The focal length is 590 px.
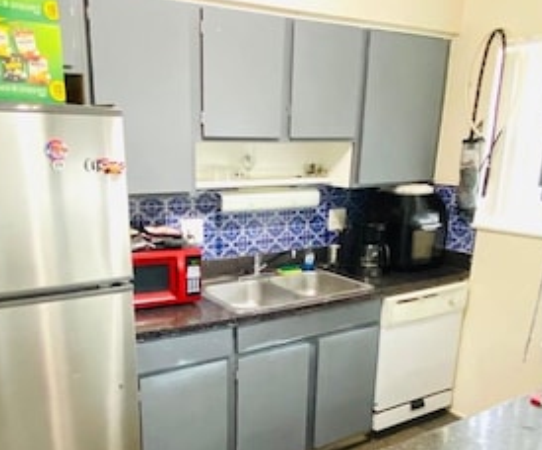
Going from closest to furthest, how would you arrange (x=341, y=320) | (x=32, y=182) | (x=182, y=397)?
(x=32, y=182) < (x=182, y=397) < (x=341, y=320)

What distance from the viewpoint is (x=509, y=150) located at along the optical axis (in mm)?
2977

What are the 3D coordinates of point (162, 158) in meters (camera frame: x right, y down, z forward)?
(-0.41, -0.24, 2.45)

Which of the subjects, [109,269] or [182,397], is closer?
[109,269]

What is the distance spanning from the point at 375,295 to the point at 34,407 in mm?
1559

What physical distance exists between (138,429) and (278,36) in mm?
1706

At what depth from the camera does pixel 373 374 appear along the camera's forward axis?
9.41 feet

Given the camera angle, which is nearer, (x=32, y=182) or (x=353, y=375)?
(x=32, y=182)

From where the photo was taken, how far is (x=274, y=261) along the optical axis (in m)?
3.11

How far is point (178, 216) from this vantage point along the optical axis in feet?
9.24

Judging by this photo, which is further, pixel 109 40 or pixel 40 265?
pixel 109 40

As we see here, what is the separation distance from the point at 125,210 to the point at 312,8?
136 cm

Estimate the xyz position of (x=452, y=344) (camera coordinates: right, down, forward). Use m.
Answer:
(1.01, 0.66, 3.14)

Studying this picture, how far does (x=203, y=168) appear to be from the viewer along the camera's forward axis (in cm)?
290

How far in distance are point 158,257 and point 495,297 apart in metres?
1.72

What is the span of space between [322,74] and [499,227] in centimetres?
116

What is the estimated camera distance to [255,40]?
2631mm

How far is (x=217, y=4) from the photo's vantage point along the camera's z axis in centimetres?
257

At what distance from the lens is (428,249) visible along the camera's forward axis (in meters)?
3.16

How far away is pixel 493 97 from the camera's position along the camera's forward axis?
301 centimetres

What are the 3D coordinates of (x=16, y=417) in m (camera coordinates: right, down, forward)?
(-0.77, 0.59, 1.81)

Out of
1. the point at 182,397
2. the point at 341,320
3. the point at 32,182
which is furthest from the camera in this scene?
the point at 341,320

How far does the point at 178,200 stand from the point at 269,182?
45 centimetres
